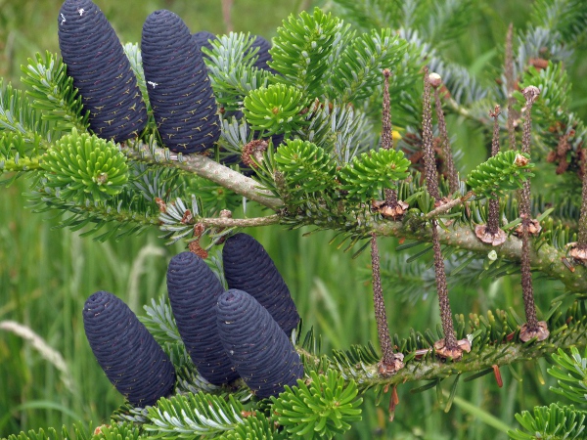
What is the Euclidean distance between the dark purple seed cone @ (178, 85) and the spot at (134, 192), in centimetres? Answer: 6.1 centimetres.
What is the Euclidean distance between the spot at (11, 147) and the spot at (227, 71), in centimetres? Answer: 9.9 centimetres.
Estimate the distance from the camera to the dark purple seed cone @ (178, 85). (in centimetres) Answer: 41.8 centimetres.
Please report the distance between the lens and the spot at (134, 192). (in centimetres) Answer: 45.4 centimetres.
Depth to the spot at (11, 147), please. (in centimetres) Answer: 40.9 centimetres.
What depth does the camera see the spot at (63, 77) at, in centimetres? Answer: 41.6 centimetres.
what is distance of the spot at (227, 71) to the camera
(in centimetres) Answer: 44.7 centimetres.
